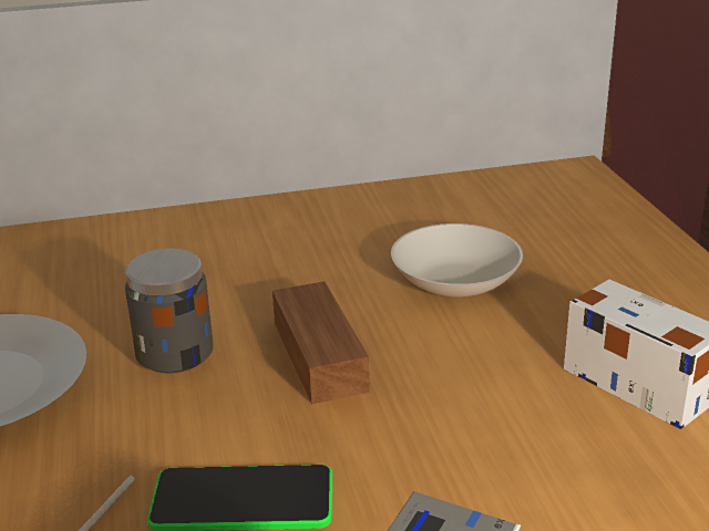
Input: Work out how far pixel (219, 277) is from the camera's viewpoint. Answer in centimetres.
Output: About 115.7 centimeters from the camera.
Input: Tell me the distance from the viewpoint to the box at pixel (640, 351). Answer in centimetres.
Output: I'd estimate 89.6 centimeters.
Input: How far does the camera sit from the phone at pixel (242, 498)? Answer in centimetres.
Output: About 81.7 centimeters.
